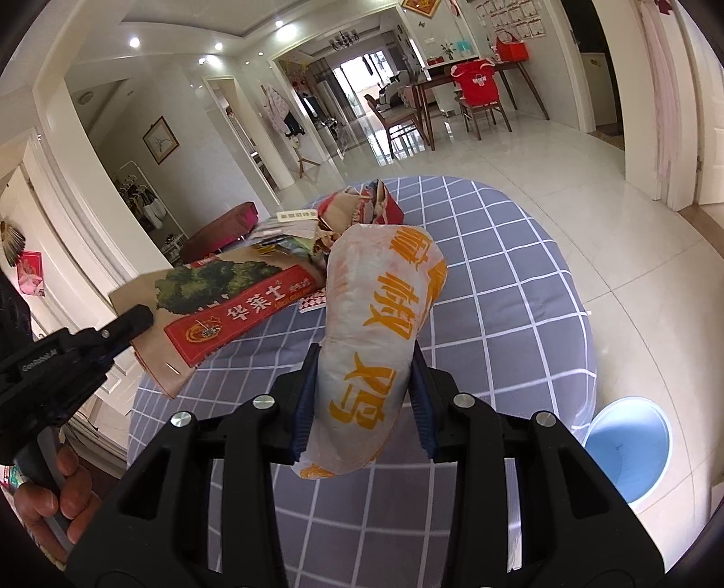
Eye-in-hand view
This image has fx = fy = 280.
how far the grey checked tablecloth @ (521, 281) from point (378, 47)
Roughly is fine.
5563 mm.
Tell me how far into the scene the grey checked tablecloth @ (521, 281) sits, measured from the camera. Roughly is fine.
169 mm.
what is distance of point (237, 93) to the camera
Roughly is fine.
2946 mm.
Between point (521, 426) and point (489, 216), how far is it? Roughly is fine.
219 mm.
